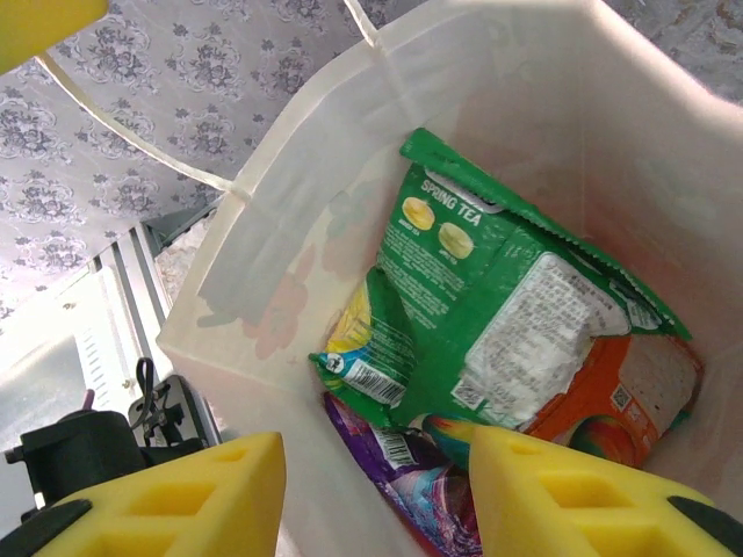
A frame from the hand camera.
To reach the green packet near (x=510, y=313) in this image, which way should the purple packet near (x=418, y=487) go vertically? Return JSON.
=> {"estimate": "up"}
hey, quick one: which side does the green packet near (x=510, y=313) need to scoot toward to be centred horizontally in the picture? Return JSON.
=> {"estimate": "left"}
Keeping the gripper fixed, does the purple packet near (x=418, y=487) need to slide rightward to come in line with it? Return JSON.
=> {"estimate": false}
